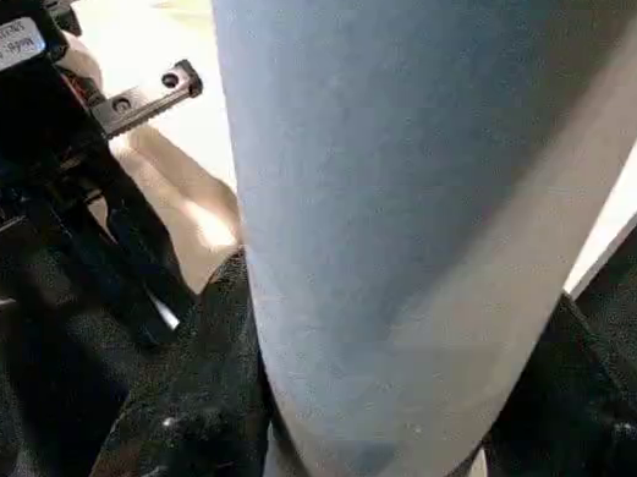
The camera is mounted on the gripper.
- the pale tube at (421, 175) distance from lens: 0.047 metres.
- camera range to pixel (488, 45): 0.039 metres.
- estimated depth of pixel (619, 454): 0.063 metres.
- range to pixel (246, 415): 0.071 metres.
- camera depth of pixel (589, 415): 0.066 metres.
- depth to pixel (291, 473): 0.088 metres.
- pixel (148, 264) depth: 0.181 metres.
